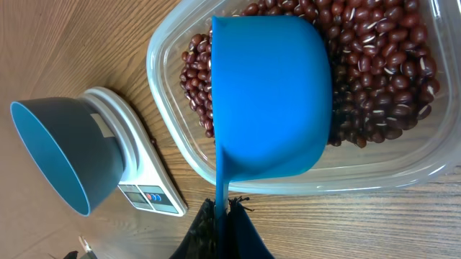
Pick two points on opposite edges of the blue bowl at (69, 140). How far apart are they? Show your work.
Real size ≈ 13.8 cm
Edges: (38, 99), (107, 195)
Apparent size = sqrt((107 - 38)^2 + (195 - 99)^2) = 118 px
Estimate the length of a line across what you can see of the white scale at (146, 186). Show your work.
Real size ≈ 21.4 cm
Edges: (93, 87), (161, 213)
Apparent size = sqrt((161 - 93)^2 + (213 - 87)^2) = 143 px
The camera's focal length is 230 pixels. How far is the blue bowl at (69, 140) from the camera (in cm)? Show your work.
Depth = focal length * real size / apparent size = 230 * 13.8 / 118 = 26.9 cm
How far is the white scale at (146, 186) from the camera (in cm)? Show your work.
Depth = focal length * real size / apparent size = 230 * 21.4 / 143 = 34.4 cm
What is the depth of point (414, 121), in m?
0.10
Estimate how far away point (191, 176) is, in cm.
31.0
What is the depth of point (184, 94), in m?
0.17
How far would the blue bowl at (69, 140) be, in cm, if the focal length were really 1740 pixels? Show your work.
Depth = focal length * real size / apparent size = 1740 * 13.8 / 118 = 203.5 cm
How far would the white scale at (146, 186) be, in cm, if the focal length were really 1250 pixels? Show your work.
Depth = focal length * real size / apparent size = 1250 * 21.4 / 143 = 187.1 cm
